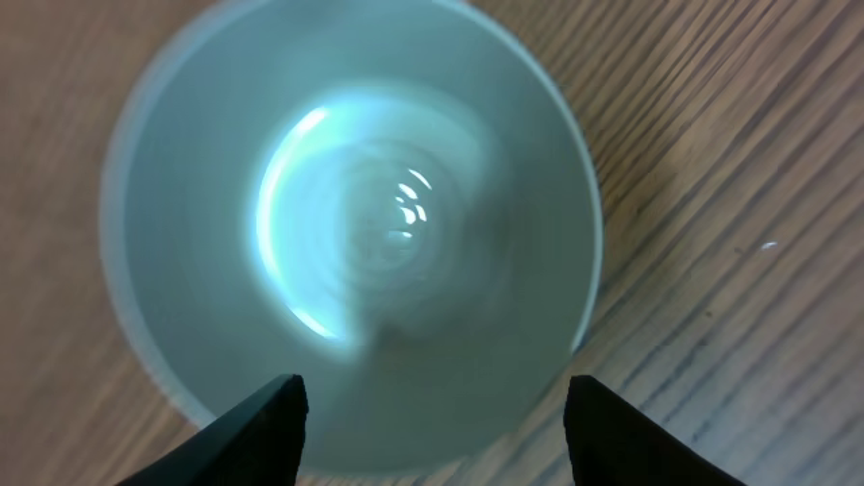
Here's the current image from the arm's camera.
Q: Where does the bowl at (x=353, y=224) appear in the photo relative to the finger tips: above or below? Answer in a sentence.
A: The bowl at (x=353, y=224) appears above the finger tips in the photo.
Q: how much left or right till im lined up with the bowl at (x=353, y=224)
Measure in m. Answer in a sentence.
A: Relative to the jaws, the side-to-side position of the bowl at (x=353, y=224) is 0.026 metres to the left.
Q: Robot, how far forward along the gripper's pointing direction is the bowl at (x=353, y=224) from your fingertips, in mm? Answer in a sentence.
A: Only counting the approach direction, the bowl at (x=353, y=224) is forward of the fingertip plane by 66 millimetres.
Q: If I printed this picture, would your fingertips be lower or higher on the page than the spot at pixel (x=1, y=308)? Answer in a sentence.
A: In the picture, the fingertips appear lower than the spot at pixel (x=1, y=308).
